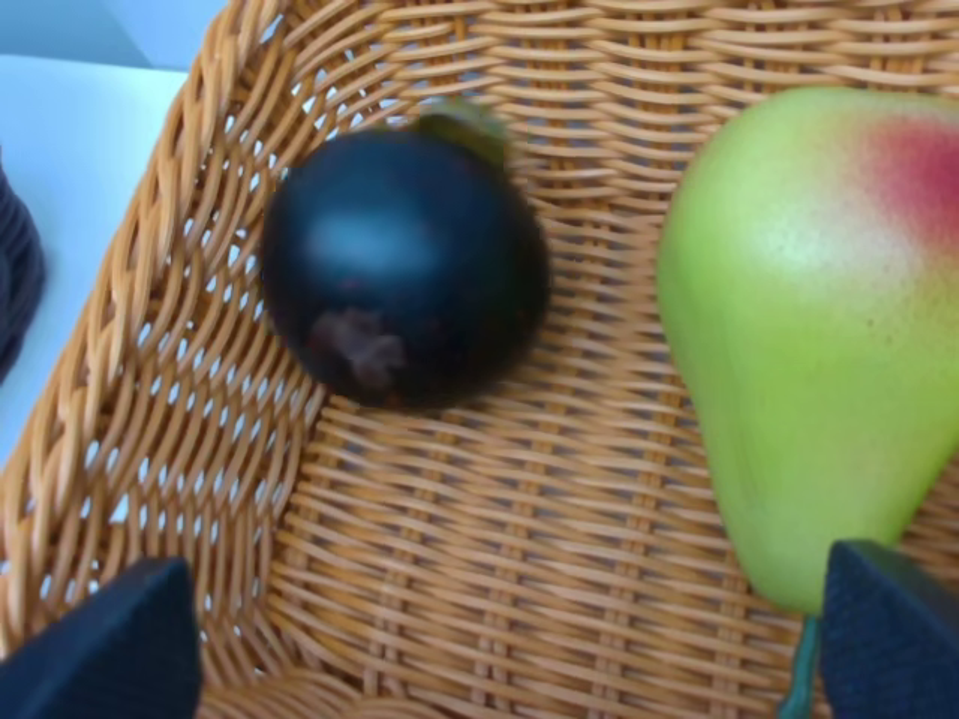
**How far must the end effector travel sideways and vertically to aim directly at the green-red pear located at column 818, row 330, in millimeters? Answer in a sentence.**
That's 57 mm to the right and 17 mm up.

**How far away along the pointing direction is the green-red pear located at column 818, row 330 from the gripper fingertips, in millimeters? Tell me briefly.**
49 mm forward.

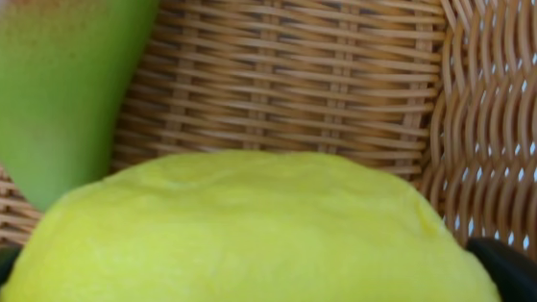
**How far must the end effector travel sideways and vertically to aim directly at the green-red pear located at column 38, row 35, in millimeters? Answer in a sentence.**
That's 46 mm to the left and 40 mm up.

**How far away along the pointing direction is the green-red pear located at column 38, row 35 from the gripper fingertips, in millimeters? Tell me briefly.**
36 mm forward.

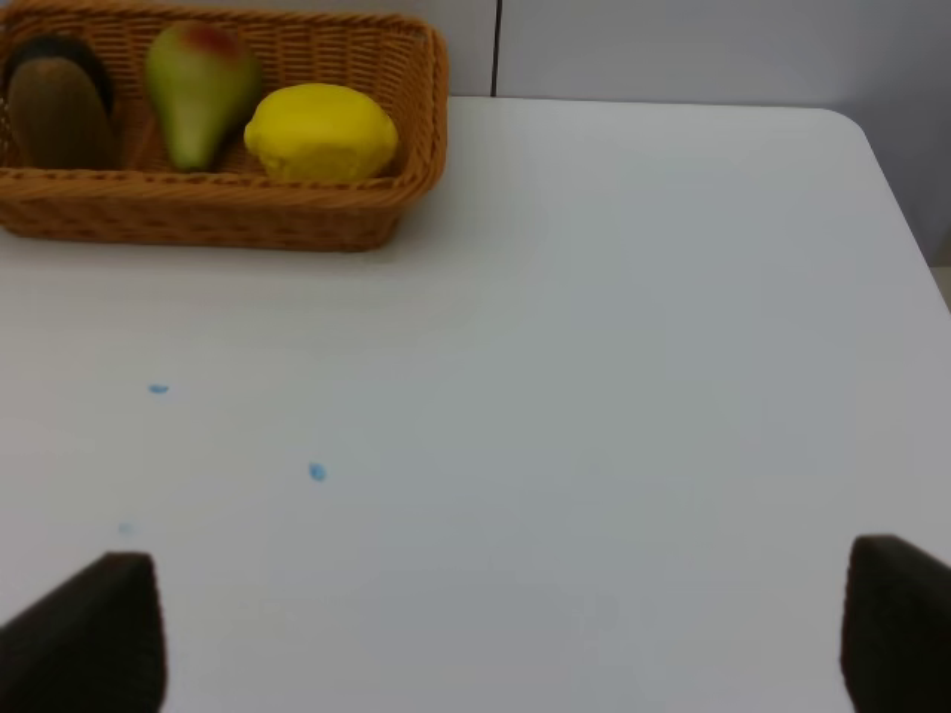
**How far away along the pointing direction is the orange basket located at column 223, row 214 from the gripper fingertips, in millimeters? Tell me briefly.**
406 mm forward.

